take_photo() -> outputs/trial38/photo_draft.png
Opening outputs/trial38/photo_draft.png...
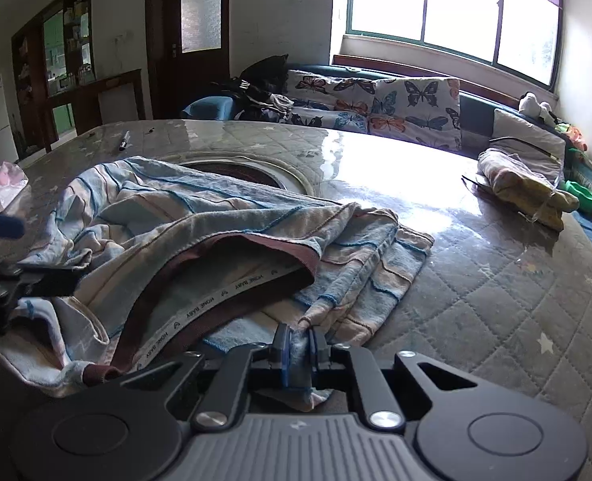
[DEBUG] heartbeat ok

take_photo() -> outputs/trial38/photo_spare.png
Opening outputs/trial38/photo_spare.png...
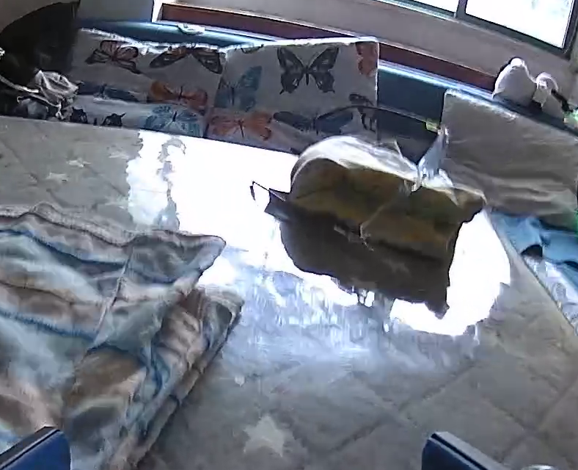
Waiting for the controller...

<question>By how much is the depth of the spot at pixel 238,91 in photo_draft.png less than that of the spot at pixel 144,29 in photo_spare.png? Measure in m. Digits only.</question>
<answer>0.406</answer>
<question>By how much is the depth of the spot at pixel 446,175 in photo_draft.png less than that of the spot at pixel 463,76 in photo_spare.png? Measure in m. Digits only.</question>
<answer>1.933</answer>
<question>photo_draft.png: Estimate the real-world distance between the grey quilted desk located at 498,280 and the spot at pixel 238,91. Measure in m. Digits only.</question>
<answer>1.679</answer>
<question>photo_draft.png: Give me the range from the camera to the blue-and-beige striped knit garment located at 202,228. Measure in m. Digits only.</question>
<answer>0.197</answer>
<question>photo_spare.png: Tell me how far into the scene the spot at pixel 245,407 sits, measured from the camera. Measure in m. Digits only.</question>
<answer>0.231</answer>
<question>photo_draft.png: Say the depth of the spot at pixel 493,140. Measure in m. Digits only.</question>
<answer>1.552</answer>
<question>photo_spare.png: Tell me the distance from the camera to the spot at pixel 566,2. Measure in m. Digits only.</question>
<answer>2.587</answer>
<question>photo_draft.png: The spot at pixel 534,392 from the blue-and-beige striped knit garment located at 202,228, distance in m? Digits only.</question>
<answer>0.273</answer>
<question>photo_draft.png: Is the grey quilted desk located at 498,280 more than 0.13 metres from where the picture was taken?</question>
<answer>Yes.</answer>
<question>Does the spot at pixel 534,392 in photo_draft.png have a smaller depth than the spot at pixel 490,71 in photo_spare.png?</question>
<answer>Yes.</answer>
